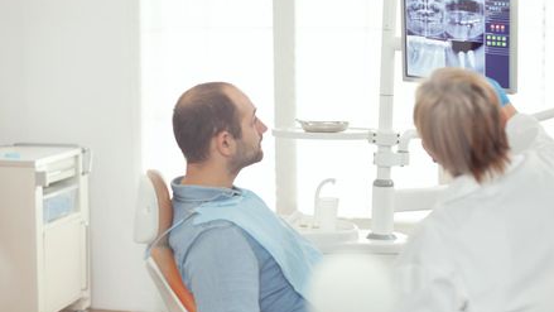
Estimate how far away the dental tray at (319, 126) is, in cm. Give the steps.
Endpoints: (298, 123), (349, 124)
Physical span ≈ 15.6 cm
Span in the image = √((349 - 298)² + (124 - 123)²) = 51 px
Focal length ≈ 890 px
Depth = focal length · physical span / span in the image = 890 · 15.6 / 51 = 272.2 cm
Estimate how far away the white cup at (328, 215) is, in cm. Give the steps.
Endpoints: (327, 196), (326, 230)
Physical span ≈ 10.9 cm
Span in the image = √((327 - 326)² + (230 - 196)²) = 34 px
Depth = focal length · physical span / span in the image = 890 · 10.9 / 34 = 285.3 cm
